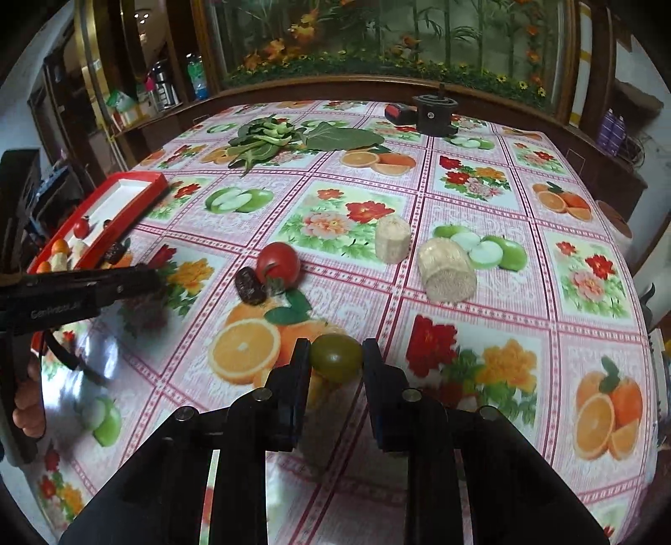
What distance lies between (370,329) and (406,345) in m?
0.024

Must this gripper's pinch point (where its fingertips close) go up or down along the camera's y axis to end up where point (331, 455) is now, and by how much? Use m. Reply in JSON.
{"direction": "down", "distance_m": 0.053}

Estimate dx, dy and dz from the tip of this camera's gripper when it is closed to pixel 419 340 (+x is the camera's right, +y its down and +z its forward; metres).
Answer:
(0.051, 0.000, 0.016)

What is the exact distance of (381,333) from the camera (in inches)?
5.93

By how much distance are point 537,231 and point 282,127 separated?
13.57 inches

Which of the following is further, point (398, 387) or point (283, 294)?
point (283, 294)

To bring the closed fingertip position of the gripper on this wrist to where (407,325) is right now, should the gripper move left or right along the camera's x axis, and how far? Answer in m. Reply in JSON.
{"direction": "right", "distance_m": 0.044}

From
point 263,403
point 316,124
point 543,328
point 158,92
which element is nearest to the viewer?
point 263,403

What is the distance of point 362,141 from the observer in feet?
1.024

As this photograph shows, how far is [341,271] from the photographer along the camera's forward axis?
18.2cm

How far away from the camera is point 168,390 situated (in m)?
0.132

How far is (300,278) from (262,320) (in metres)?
0.039

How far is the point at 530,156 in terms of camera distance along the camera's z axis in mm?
277

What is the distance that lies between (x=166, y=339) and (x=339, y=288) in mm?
133

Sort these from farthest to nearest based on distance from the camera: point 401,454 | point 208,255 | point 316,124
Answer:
point 316,124 → point 208,255 → point 401,454

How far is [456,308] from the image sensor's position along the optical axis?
156 mm

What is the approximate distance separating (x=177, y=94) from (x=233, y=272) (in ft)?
5.739

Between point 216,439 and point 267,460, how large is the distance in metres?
0.065

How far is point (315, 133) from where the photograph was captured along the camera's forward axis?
1.101 feet

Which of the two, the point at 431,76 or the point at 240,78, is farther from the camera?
the point at 240,78

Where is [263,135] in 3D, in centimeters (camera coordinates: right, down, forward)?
(-11.3, -23.3, 35.9)

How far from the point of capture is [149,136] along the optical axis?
3.830 ft

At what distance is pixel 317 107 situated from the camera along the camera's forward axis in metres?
0.442

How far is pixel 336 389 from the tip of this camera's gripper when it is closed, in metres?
0.024

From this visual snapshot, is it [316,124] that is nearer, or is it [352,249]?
[352,249]

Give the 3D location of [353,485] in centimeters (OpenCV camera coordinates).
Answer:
(1.0, 10.2, 9.8)

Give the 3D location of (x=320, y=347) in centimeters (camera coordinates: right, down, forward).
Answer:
(-0.6, 3.0, 11.3)
